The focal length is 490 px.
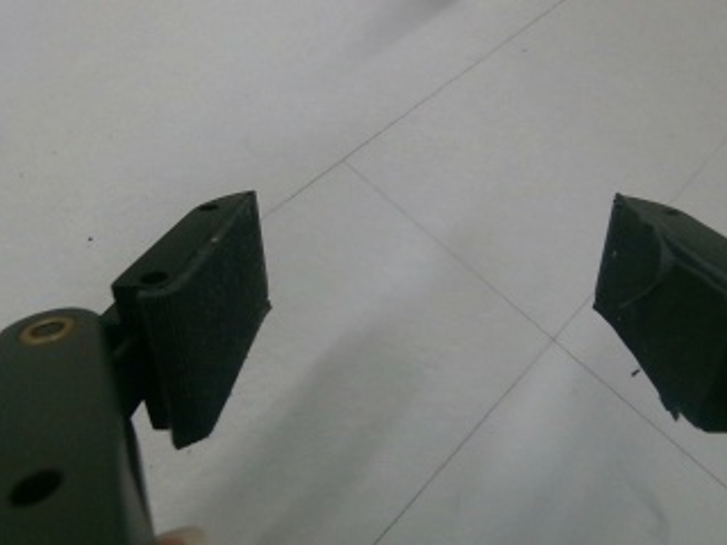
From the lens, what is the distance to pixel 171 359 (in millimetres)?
78

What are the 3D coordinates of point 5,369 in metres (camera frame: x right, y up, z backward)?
(-0.047, -0.013, -0.068)

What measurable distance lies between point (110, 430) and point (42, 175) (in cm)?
14.1

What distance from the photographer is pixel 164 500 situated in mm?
120

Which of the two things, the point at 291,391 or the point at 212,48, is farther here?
the point at 212,48

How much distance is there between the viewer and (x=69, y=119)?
179 millimetres

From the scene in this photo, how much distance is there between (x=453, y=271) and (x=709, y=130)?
120 millimetres

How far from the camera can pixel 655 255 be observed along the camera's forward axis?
8.3 cm

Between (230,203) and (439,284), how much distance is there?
0.071 meters

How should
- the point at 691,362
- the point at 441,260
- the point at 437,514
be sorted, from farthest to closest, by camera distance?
1. the point at 441,260
2. the point at 437,514
3. the point at 691,362

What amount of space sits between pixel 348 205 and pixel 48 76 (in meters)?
0.126

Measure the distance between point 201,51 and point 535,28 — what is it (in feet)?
0.453

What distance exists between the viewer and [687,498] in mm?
119

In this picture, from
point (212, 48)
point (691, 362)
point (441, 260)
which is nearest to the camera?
point (691, 362)

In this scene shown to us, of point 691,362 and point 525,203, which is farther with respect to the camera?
point 525,203

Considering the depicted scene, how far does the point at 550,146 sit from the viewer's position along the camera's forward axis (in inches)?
6.86

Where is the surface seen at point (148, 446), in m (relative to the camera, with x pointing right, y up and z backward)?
(-0.053, -0.043, -0.126)

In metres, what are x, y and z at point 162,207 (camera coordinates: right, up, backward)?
(-0.064, 0.021, -0.161)

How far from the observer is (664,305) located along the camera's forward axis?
81mm

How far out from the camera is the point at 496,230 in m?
0.158

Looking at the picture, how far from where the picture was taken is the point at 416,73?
0.631 ft

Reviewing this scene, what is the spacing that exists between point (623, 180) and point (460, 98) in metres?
0.067

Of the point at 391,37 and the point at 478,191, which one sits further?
the point at 391,37
